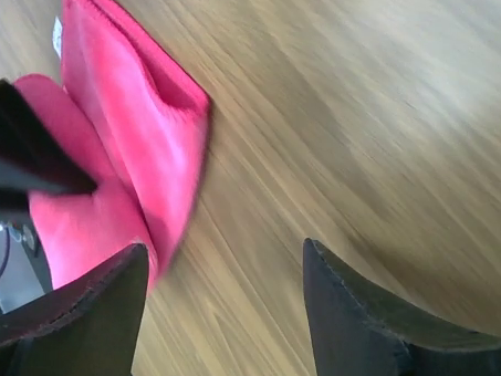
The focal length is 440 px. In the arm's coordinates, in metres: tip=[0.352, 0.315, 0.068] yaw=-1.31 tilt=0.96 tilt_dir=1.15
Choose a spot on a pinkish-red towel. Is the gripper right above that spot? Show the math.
Pinkish-red towel: pixel (128, 114)
Spot straight below the gripper: (295, 222)
Gap right in the picture: about -0.105 m
Gap up in the picture: about 0.033 m
Picture right, in the arm's axes = (cos(yaw), sin(yaw)) = (cos(-1.31), sin(-1.31)) = (0.258, -0.966)
Picture up, in the arm's axes = (-sin(yaw), cos(yaw)) = (0.966, 0.258)
Move = gap right * picture right + gap up * picture up = -0.105 * (0.258, -0.966) + 0.033 * (0.966, 0.258) = (0.005, 0.110) m
Target = tip + move = (0.352, 0.315) + (0.005, 0.110) = (0.357, 0.425) m
Distance to move = sqrt(0.005^2 + 0.110^2) = 0.110 m
Lined up (within 0.02 m)? 0.110 >= 0.02, so no
